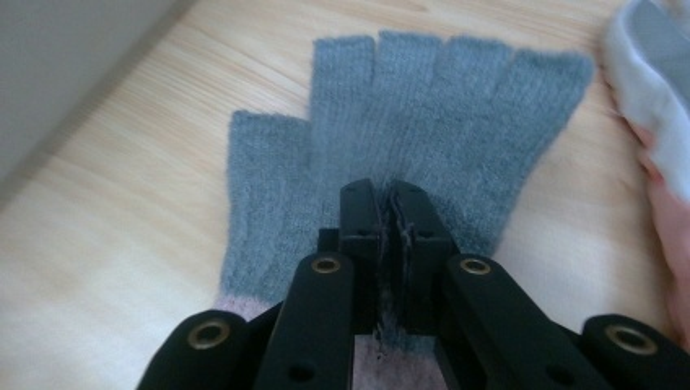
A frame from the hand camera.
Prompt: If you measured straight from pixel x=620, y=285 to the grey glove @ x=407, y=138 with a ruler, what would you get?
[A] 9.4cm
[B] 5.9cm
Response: [A] 9.4cm

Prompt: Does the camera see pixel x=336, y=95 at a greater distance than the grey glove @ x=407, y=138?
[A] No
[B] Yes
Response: [B] Yes

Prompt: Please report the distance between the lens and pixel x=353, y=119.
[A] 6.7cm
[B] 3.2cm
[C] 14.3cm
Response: [C] 14.3cm

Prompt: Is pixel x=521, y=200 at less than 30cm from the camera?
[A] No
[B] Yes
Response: [B] Yes

